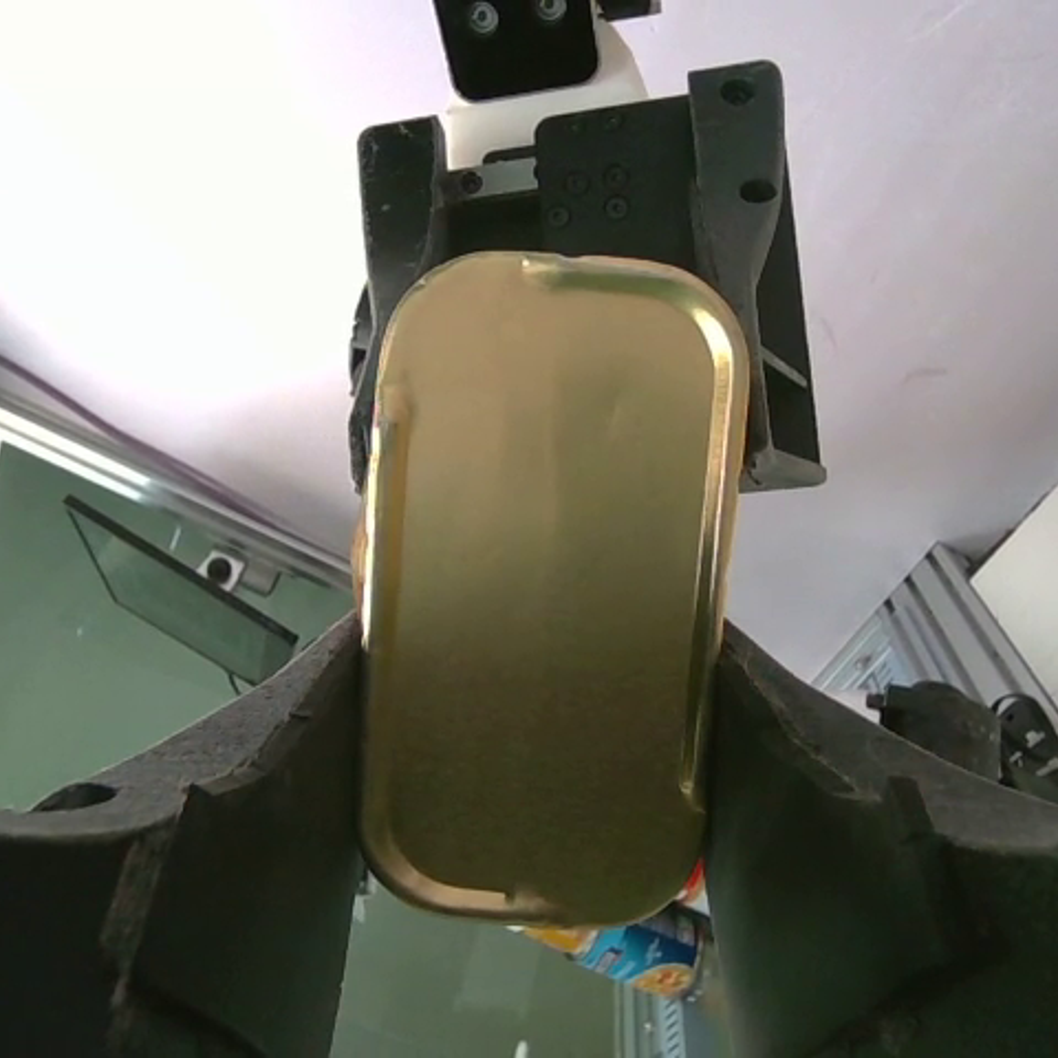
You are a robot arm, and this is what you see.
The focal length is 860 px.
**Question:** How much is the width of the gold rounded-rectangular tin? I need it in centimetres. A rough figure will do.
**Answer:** 5 centimeters

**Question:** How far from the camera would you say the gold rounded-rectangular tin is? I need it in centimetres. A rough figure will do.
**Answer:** 12 centimeters

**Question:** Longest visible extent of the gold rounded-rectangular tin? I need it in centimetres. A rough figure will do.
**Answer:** 9 centimeters

